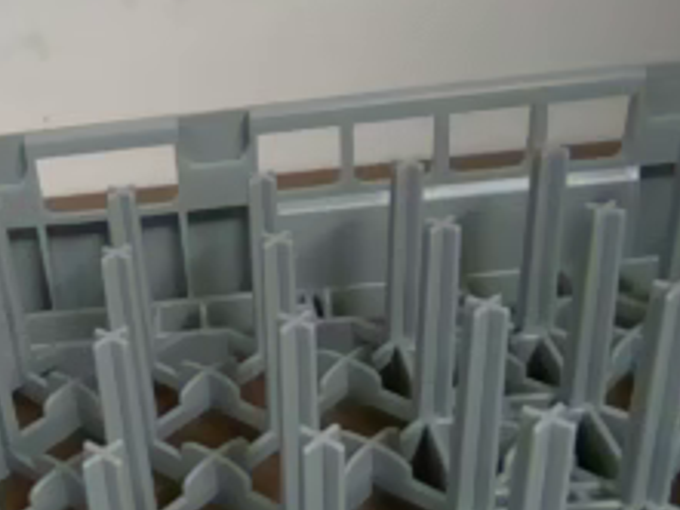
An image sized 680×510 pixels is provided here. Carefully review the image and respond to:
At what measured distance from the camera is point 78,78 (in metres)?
0.58

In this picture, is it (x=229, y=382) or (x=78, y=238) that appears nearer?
(x=229, y=382)

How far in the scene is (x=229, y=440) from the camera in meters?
0.38

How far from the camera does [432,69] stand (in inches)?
24.00

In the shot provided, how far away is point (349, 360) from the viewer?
40.7 centimetres

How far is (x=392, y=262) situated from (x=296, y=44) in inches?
8.62

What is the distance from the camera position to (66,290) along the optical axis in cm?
44.1

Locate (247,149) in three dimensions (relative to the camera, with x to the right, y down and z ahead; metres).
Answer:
(-0.040, -0.045, 0.431)

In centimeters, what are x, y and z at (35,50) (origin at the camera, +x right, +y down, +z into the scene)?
(-17.5, -12.0, 56.4)

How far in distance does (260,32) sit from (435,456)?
1.009 feet

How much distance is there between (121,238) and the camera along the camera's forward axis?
0.41 metres

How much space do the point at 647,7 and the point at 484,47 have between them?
88 millimetres

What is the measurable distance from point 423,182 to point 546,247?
0.06 metres

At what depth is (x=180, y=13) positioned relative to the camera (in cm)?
57.1

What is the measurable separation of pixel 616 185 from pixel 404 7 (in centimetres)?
19.5

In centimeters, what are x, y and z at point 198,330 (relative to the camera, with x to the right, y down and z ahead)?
(-6.3, 3.3, 44.1)

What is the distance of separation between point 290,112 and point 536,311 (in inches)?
5.01

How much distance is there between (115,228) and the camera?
402mm

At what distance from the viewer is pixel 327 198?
17.35 inches
